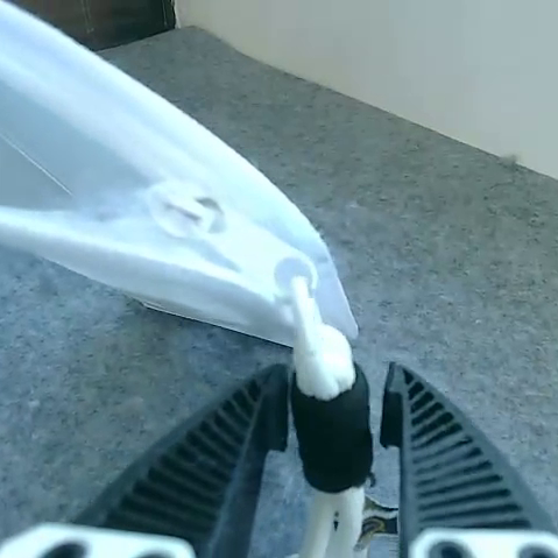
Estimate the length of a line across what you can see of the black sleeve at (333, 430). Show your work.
Physical size: about 1.7 cm
Edge pixels: (297, 437), (369, 425)
Size in pixels = sqrt((369 - 297)^2 + (437 - 425)^2) = 73 px
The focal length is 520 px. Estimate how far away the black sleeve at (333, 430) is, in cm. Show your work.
Distance from the camera = focal length * physical size / size in pixels = 520 * 1.7 / 73 = 12.1 cm
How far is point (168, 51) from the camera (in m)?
0.593
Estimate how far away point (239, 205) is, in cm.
12.6
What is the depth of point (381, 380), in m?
0.269
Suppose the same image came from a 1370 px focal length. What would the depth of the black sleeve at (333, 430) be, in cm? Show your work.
Distance from the camera = focal length * physical size / size in pixels = 1370 * 1.7 / 73 = 31.9 cm
